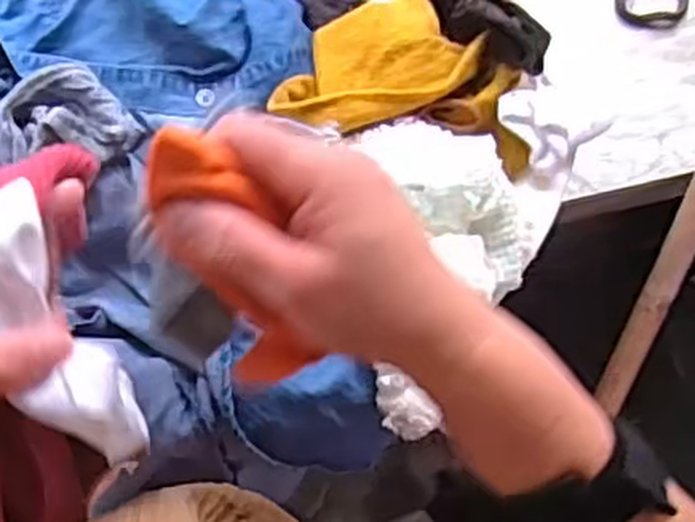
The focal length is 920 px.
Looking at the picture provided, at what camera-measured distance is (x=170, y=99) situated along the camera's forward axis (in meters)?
0.555

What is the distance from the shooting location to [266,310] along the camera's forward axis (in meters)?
0.341

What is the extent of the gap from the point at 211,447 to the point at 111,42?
262 mm

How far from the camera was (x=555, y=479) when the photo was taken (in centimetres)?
35.0

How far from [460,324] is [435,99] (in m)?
0.259

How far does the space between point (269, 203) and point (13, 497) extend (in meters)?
0.162

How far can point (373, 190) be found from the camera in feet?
1.126

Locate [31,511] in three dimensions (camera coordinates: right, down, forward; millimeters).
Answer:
(-131, 105, 360)

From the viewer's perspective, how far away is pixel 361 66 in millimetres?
562

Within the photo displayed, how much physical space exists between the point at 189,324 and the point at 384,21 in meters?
0.286

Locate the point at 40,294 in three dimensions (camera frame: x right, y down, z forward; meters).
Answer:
(-0.123, 0.013, 0.352)

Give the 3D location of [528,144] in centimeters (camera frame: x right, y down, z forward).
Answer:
(10.3, -6.9, 58.6)

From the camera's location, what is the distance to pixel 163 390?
0.510 metres

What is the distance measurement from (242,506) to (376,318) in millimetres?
116

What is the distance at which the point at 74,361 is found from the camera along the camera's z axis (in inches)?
13.35

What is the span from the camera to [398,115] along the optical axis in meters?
0.558

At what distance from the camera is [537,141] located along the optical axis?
22.95 inches
